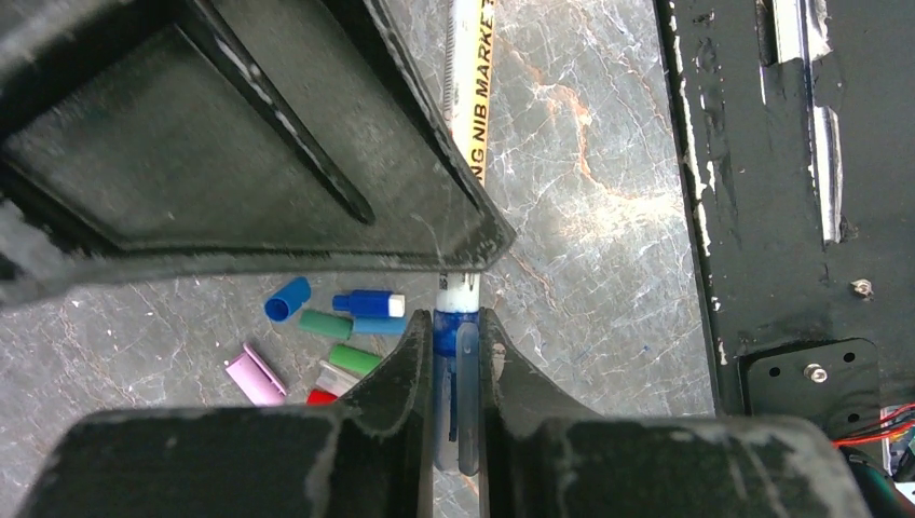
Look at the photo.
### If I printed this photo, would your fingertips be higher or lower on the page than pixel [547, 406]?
higher

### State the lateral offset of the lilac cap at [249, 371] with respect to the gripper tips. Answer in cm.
12.5 centimetres left

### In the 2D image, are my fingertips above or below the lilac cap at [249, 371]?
above

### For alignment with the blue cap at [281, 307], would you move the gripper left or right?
left

